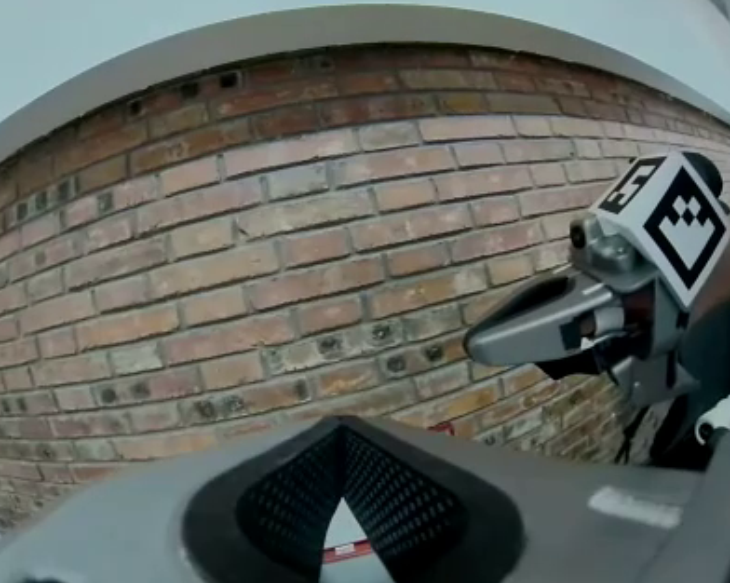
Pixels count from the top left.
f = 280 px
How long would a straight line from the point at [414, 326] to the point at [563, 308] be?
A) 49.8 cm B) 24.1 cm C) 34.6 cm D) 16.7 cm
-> C
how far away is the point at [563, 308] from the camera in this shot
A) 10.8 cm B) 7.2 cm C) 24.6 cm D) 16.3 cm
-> D
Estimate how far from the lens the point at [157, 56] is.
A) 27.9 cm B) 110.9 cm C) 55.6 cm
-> A
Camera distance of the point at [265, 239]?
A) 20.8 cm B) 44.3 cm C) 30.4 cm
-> B
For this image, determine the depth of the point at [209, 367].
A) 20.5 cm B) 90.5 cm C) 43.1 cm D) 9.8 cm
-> C
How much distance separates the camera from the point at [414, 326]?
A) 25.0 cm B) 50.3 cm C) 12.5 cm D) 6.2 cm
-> B
